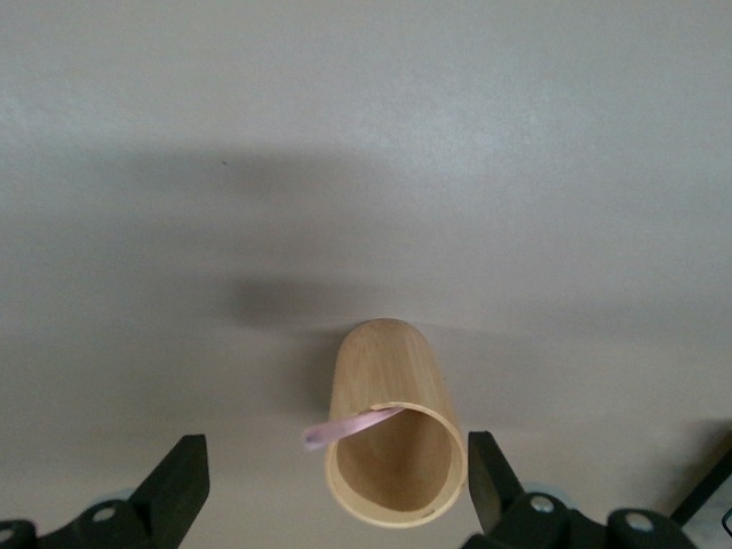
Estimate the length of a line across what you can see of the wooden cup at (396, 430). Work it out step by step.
True span: about 13.8 cm
Edges: (396, 320), (396, 526)
Span in the image = 526 - 320 = 206 px
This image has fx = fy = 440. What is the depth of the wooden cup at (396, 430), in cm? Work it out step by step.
Depth = focal length * true span / span in the image = 440 * 13.8 / 206 = 29.5 cm
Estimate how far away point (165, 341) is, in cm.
34.7
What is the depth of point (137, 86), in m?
0.295
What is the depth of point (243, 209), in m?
0.319
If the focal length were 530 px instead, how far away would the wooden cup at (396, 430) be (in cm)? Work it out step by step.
Depth = focal length * true span / span in the image = 530 * 13.8 / 206 = 35.5 cm
